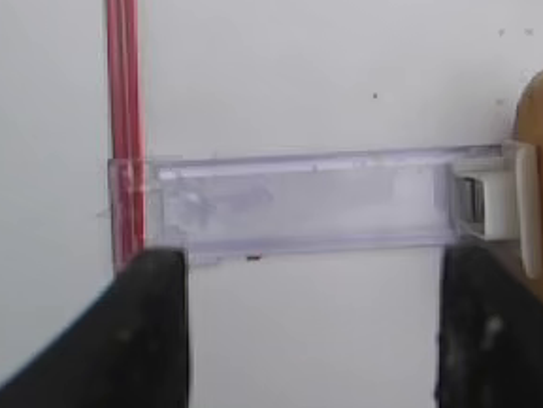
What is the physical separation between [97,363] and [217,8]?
0.247 metres

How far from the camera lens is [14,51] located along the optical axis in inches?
12.70

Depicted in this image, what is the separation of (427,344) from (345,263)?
0.135ft

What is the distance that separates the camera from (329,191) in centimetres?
33.0

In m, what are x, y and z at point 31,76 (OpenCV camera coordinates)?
(-0.084, -0.045, 0.324)

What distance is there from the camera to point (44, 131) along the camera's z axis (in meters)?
0.326

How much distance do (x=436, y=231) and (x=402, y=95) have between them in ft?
0.164

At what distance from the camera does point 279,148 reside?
328 millimetres

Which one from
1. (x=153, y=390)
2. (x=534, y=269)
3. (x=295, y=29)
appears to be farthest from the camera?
(x=295, y=29)

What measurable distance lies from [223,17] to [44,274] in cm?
10.9

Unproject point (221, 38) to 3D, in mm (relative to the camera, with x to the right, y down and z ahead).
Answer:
(-18, -58, 323)

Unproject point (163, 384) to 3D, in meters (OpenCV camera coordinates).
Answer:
(-0.012, 0.020, 0.105)

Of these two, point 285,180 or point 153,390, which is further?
point 285,180

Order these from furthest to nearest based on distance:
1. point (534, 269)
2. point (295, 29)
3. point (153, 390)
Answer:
point (295, 29) > point (534, 269) > point (153, 390)

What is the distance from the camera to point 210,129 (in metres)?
0.327

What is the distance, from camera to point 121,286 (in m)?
0.106

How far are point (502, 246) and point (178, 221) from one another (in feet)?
0.368

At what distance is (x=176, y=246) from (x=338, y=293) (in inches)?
2.36

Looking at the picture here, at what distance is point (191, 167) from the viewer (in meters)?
0.328

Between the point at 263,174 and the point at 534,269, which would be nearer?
the point at 534,269

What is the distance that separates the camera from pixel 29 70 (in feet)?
1.061

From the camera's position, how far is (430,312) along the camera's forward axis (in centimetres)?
33.5
